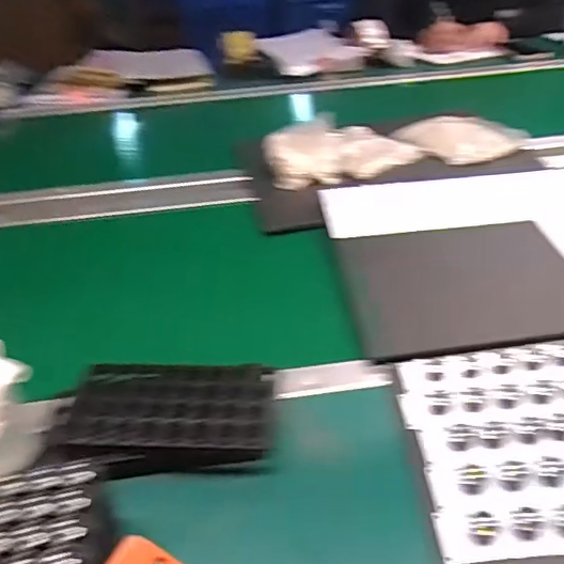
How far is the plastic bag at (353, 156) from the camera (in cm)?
105.6
